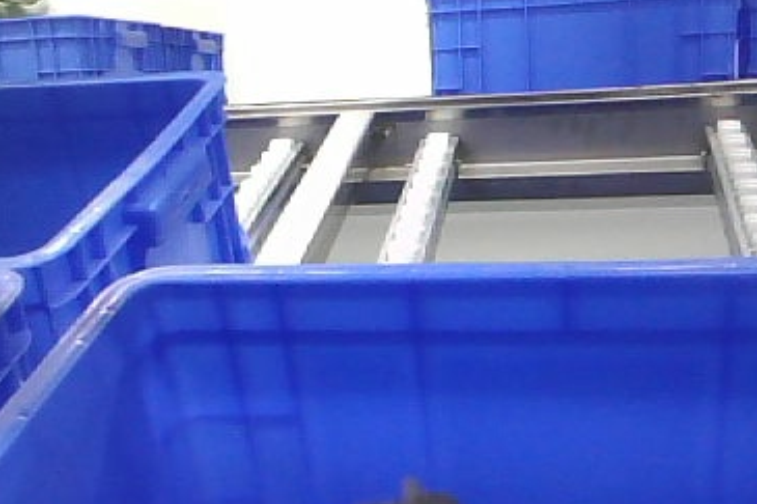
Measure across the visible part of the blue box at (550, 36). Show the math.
Actual span ≈ 41.8 cm
Edge pixels: (432, 44), (734, 24)
Span in the image = √((734 - 432)² + (44 - 24)²) = 303 px
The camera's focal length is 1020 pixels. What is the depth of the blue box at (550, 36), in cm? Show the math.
Depth = focal length × actual span / span in the image = 1020 × 41.8 / 303 = 140.7 cm
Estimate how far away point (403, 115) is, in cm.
113.2
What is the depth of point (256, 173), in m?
1.07
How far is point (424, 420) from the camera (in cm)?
50.0
